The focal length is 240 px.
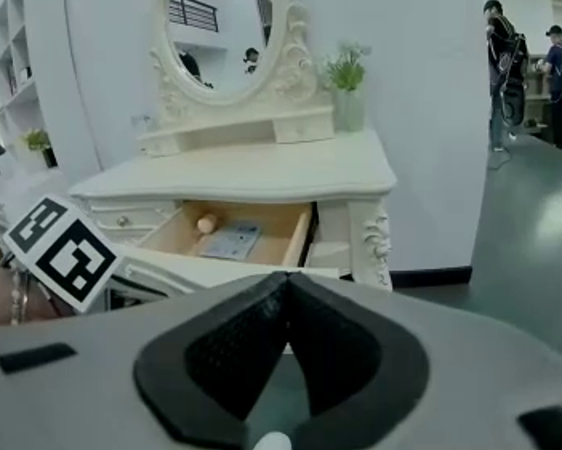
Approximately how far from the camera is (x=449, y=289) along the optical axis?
0.987m

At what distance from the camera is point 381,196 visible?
0.390m

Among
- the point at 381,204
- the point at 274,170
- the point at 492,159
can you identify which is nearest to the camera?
the point at 381,204

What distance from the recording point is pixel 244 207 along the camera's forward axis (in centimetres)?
60.8

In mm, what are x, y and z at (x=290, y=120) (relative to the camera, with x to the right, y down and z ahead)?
(26, -290, 630)

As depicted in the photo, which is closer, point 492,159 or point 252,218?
point 252,218

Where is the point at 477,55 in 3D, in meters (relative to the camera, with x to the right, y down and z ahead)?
(0.634, -0.490, 0.495)

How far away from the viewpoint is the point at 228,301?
9.1 cm

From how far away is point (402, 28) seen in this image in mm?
512

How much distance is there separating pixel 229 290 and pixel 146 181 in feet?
2.077

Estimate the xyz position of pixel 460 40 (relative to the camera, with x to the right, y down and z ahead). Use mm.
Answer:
(567, -530, 486)

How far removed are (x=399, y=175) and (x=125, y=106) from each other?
1.248m

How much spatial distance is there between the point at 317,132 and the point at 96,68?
1189mm

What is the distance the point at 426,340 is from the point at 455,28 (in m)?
0.883

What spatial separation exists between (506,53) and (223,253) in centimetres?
343.3

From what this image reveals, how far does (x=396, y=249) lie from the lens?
974 mm

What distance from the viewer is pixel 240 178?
0.505 m

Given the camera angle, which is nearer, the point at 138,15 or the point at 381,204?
the point at 381,204

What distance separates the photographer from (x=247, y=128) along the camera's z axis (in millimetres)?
743

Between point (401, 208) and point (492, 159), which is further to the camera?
point (492, 159)

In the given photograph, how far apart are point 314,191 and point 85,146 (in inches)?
56.40

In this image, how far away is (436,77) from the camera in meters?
0.574

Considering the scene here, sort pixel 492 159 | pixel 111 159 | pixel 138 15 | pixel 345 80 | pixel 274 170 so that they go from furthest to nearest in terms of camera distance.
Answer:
pixel 492 159
pixel 111 159
pixel 138 15
pixel 345 80
pixel 274 170
